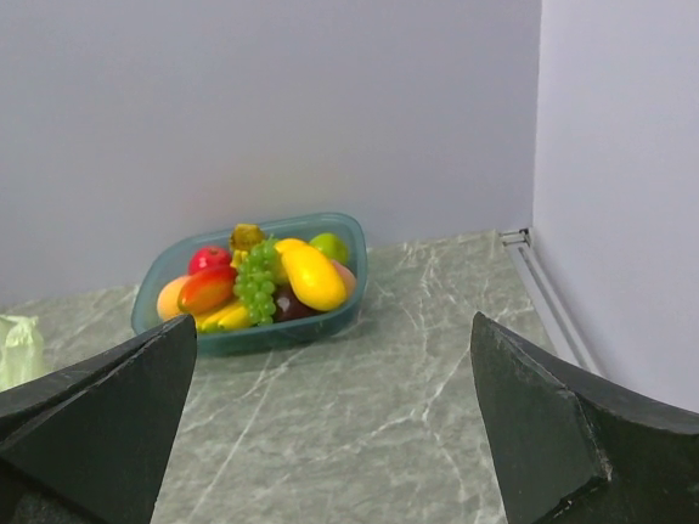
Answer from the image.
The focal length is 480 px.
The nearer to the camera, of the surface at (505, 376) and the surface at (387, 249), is the surface at (505, 376).
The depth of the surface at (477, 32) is 68.6 centimeters.
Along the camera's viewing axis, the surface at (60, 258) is 90.1 centimeters out.
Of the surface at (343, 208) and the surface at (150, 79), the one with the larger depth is the surface at (343, 208).
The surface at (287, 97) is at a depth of 73.6 centimeters.
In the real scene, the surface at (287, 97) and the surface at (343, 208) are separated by 20.9 centimeters, point to point.
